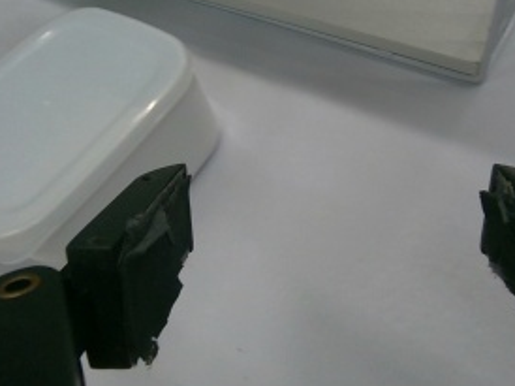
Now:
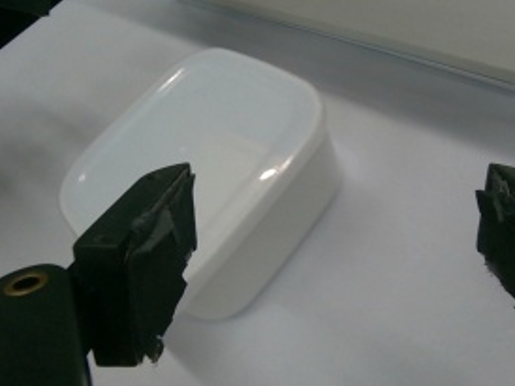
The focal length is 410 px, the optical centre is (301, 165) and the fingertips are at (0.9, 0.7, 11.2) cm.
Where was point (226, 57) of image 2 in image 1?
[98, 15]
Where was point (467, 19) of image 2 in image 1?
out of view
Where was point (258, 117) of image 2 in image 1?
[125, 70]
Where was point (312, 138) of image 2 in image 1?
[176, 86]
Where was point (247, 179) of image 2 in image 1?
[109, 127]
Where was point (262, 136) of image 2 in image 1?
[127, 87]
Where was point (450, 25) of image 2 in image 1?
out of view
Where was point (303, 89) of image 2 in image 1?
[169, 42]
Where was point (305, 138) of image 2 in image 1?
[168, 86]
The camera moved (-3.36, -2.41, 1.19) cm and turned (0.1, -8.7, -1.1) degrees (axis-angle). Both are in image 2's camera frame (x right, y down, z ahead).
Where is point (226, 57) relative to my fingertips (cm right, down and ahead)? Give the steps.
Same point in image 1: (98, 15)
Lens distortion: small
Without the rotation = (98, 15) rotated by (-0.1, 8.7, 1.1) degrees = (173, 22)
Parallax in x = 173 - 226 = -53 px
Pixels from centre = 173 - 301 = -128 px
Depth = (focal length × move right - pixels from centre × move ahead) / parallax = (410 × (-3.36) - (-128) × 1.19) / (-53) = (-1377.6 - (-152.32)) / (-53) = -1225.28 / (-53) = 23.1 cm
Right of the camera = (x - centre x) × depth / focal length = (226 - 301) × 23.1 / 410 = -4.2 cm
Down from the camera = (y - centre y) × depth / focal length = (57 - 165) × 23.1 / 410 = -6.1 cm
From the fingertips = (right, down, depth) - fingertips = (-4.2, -6.1, 23.1) - (0.9, 0.7, 11.2) = (-5.1, -6.8, 11.9) cm
Between the fingers? no
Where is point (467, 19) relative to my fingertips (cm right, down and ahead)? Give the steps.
Same point in image 1: out of view, so can't triangulate
Depth by eye ≈ 25.9 cm
Right of the camera = (x - centre x) × depth / focal length = (467 - 301) × 25.9 / 410 = 10.5 cm
Down from the camera = (y - centre y) × depth / focal length = (19 - 165) × 25.9 / 410 = -9.2 cm
From the fingertips = (right, down, depth) - fingertips = (10.5, -9.2, 25.9) - (0.9, 0.7, 11.2) = (9.6, -9.9, 14.7) cm
Between the fingers? no
